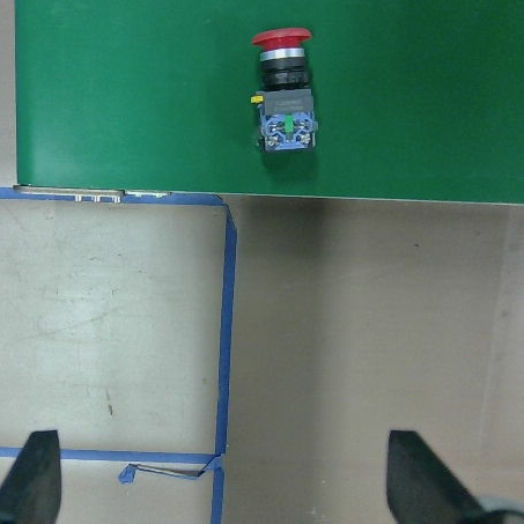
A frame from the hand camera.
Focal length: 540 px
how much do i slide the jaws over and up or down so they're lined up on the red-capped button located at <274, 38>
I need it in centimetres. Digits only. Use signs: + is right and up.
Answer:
4.4, 17.4
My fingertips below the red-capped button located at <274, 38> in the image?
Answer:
yes
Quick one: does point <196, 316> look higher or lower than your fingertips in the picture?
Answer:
higher
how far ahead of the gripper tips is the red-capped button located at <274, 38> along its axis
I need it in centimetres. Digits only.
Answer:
21.8
